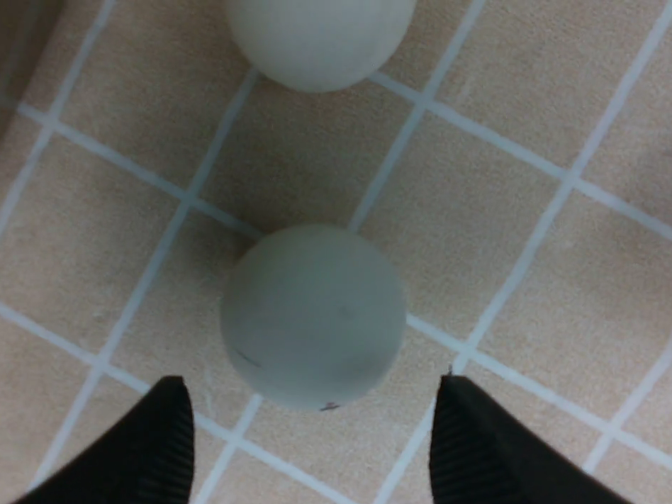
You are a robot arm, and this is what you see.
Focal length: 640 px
Give me the width of the matte white plastic ball at (313, 309), please. Tell me briefly.
Roughly 38 mm.
Please report the distance between the lens and the matte white plastic ball at (313, 309). Answer in a sentence.
That's 124 mm.
